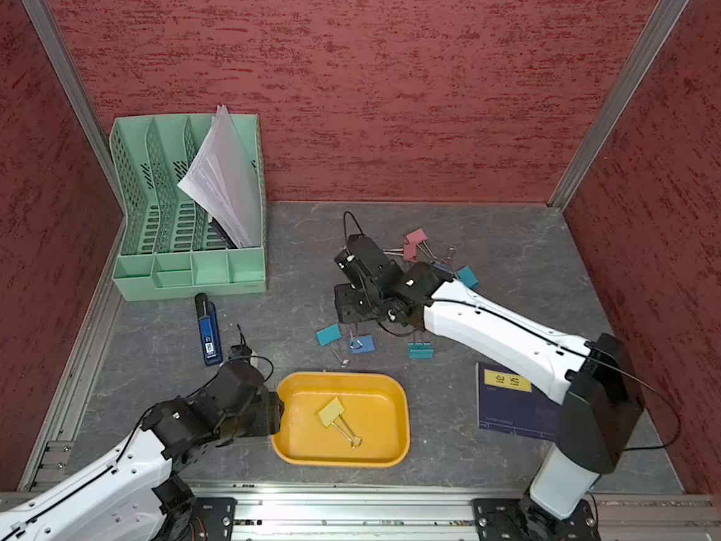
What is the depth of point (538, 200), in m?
1.269
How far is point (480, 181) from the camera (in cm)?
121.2
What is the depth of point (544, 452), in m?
0.835
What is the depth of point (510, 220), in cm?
120.9
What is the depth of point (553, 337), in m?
0.492
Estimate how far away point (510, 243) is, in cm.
114.8
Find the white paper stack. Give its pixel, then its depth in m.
(221, 182), 0.951 m
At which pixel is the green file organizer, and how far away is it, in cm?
(169, 247), 112.0 cm
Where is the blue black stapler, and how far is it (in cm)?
(208, 320), 95.0 cm
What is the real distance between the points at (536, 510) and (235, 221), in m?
0.763
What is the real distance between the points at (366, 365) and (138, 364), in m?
0.478
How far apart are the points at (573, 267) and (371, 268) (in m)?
0.731
